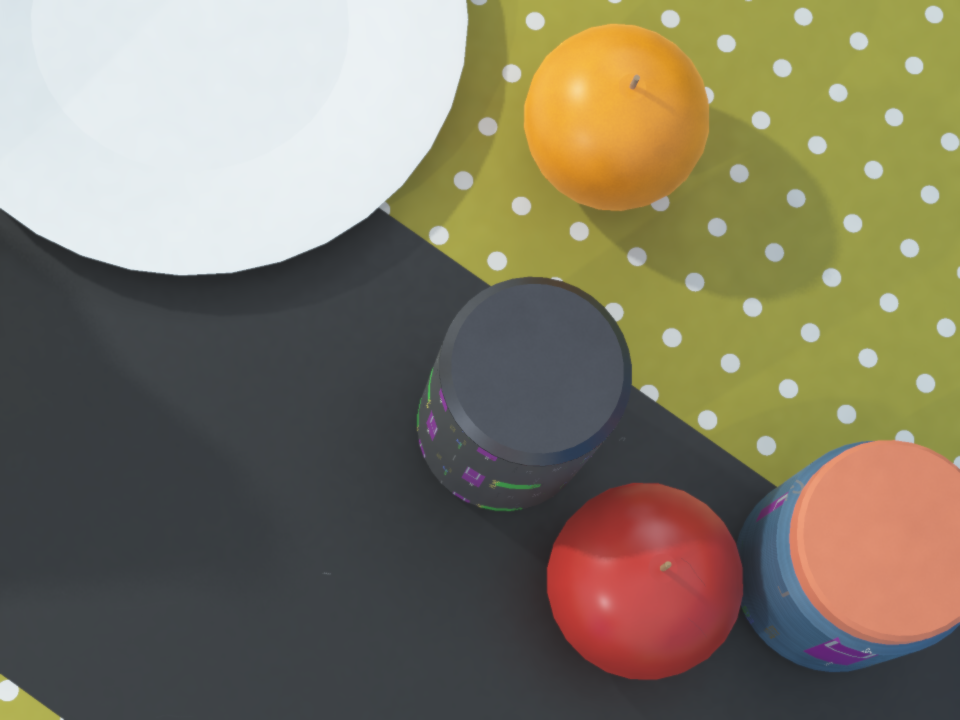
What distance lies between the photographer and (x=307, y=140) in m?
0.893

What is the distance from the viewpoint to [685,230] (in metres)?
0.910

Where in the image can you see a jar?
[856, 557]

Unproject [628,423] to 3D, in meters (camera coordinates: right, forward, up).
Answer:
(0.064, 0.885, -0.028)

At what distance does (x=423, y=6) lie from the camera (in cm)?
90.5

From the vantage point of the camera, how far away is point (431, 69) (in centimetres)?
89.7

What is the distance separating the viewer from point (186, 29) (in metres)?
0.901

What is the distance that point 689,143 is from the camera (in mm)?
856

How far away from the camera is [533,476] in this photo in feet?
2.586

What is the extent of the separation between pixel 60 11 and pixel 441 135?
0.576 feet

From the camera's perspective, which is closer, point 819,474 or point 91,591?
point 819,474

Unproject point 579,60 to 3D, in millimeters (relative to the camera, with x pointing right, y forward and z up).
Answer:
(41, 851, 125)

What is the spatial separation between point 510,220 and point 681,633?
208 mm

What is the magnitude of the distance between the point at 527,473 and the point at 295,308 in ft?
0.503

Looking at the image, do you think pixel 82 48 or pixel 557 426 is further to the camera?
pixel 82 48

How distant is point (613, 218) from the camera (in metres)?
0.907

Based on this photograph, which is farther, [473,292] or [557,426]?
[473,292]

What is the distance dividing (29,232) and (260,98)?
0.116 metres
